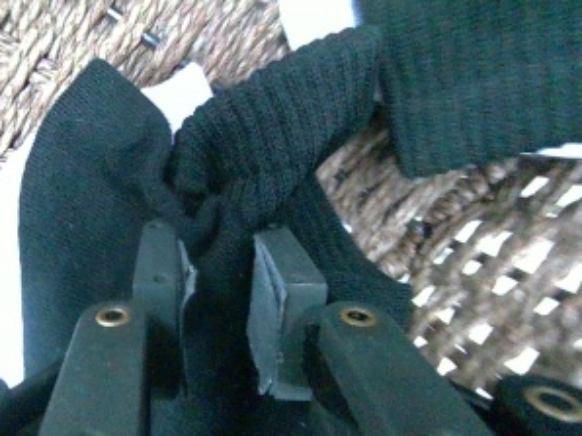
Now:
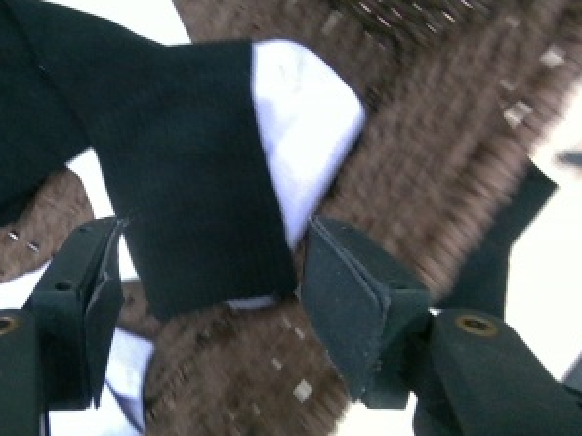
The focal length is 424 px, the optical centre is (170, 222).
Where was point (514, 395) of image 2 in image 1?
on the gripper
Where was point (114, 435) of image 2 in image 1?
hidden
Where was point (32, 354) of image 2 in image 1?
on the gripper
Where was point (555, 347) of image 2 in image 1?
out of view
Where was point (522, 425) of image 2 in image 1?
on the gripper
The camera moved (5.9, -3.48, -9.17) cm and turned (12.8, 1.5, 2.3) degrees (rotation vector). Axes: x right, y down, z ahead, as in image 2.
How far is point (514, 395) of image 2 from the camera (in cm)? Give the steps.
Same point in image 1: it moves with the camera, so can't triangulate
Estimated depth ≈ 5.2 cm
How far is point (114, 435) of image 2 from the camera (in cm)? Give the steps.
Same point in image 1: hidden, so can't triangulate
Estimated depth ≈ 20.7 cm
